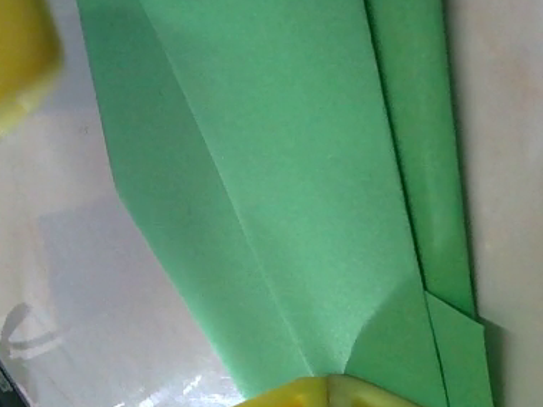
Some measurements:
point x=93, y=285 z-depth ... 0.183 m
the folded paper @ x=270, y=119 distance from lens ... 0.085 m
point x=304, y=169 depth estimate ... 0.082 m
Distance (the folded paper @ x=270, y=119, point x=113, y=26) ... 0.052 m
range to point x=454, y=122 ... 0.061 m
